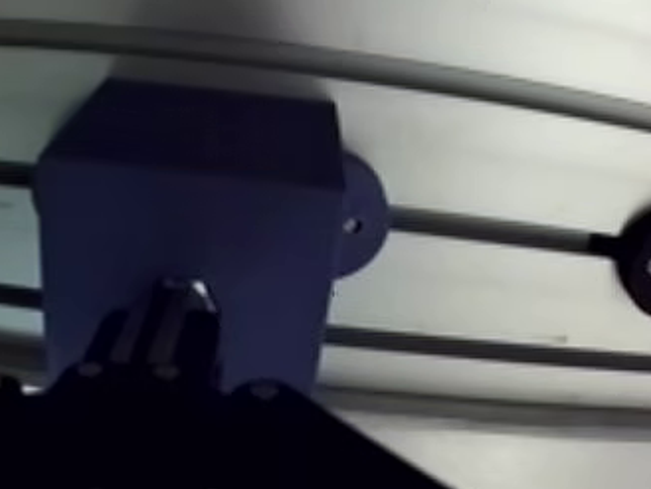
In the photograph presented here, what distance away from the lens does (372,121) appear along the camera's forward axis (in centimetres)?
24.2

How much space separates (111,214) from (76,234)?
1.1 cm

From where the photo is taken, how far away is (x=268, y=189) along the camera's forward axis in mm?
176

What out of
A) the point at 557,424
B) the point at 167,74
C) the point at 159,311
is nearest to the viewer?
the point at 159,311

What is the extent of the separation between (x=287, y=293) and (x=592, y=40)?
13.0 centimetres

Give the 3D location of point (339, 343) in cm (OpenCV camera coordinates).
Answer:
(0.5, 3.7, 28.4)

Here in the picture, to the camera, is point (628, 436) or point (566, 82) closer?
point (566, 82)

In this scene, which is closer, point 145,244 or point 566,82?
point 145,244

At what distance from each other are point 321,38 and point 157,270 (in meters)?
0.092

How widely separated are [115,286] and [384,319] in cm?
11.8

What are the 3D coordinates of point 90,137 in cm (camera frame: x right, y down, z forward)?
(-5.9, -2.7, 18.4)

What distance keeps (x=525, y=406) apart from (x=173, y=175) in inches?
7.48

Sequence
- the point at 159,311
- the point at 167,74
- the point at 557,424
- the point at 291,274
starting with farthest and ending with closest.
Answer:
the point at 557,424 → the point at 167,74 → the point at 291,274 → the point at 159,311

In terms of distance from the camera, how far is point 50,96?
0.233 m

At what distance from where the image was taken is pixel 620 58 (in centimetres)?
23.2

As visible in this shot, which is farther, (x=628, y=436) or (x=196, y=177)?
(x=628, y=436)

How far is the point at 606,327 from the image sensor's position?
0.921 ft

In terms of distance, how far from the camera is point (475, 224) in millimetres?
266

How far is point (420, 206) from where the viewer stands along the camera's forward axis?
0.837 ft

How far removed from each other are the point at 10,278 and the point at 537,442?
215mm

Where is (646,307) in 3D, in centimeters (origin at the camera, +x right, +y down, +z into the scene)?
(11.9, 2.3, 26.4)

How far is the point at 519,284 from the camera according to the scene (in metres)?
0.271

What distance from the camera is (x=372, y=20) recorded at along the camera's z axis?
226 mm
